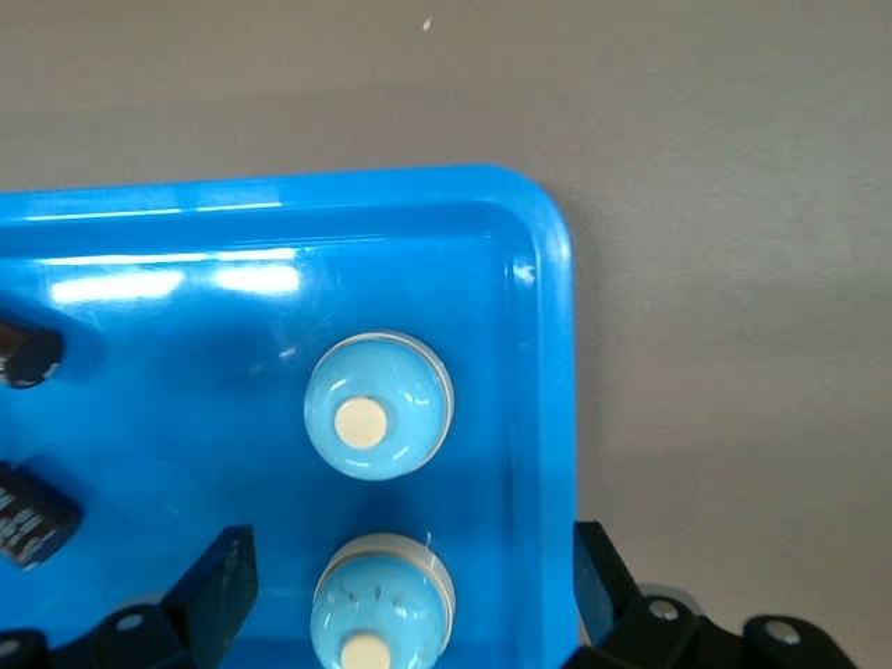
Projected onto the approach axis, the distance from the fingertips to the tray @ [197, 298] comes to 97 mm.
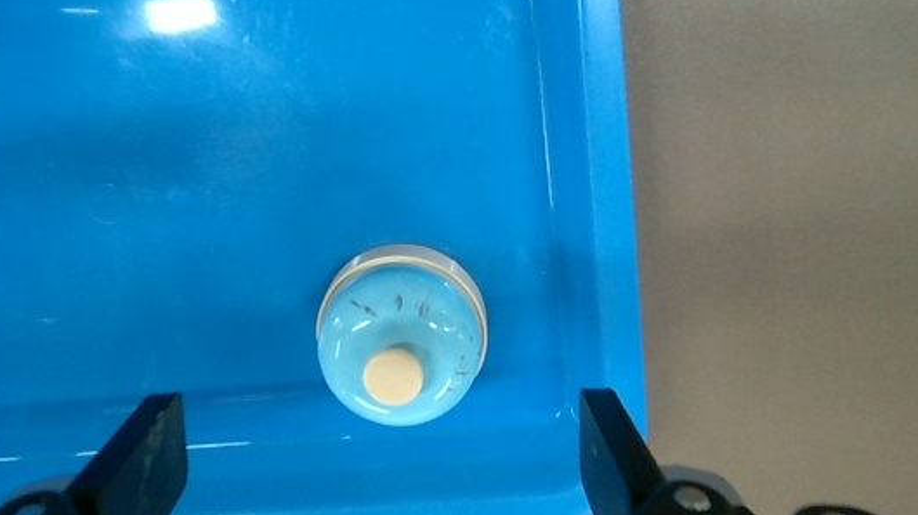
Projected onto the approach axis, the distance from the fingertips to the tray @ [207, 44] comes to 97 mm.
